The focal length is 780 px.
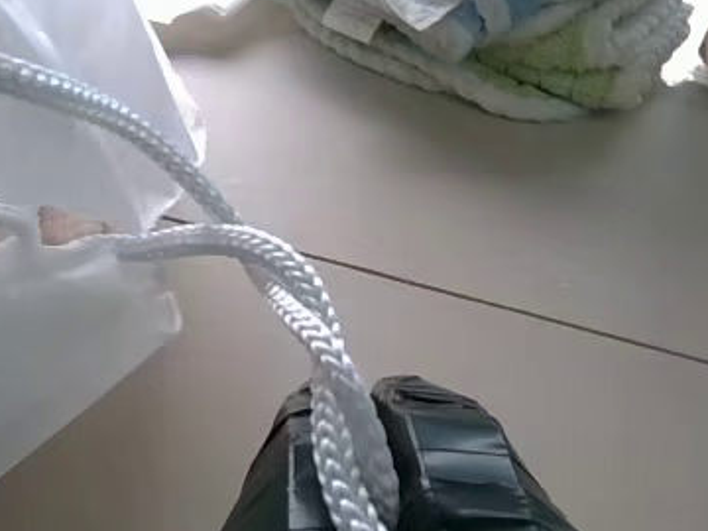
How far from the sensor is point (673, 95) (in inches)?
12.96

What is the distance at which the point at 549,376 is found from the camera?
190 mm

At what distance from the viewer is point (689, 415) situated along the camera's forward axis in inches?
7.36

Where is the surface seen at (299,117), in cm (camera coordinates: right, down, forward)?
(-1.9, -5.1, 27.2)

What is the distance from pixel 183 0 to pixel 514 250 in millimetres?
172

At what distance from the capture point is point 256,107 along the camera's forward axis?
0.893ft

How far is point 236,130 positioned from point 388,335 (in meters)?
0.10

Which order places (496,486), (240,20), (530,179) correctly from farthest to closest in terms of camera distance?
(240,20) > (530,179) > (496,486)

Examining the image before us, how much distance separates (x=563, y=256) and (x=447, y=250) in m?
0.04

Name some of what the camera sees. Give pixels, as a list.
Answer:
- white cord (250, 260)

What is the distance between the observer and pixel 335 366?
7.1cm

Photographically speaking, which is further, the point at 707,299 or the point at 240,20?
the point at 240,20

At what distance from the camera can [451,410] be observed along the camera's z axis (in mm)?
74

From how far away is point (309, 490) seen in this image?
2.49 inches

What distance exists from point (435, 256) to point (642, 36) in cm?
13.7

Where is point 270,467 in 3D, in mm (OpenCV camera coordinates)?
(-8, 18, 69)

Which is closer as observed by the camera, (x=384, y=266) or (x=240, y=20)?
(x=384, y=266)

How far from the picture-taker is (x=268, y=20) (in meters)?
0.33
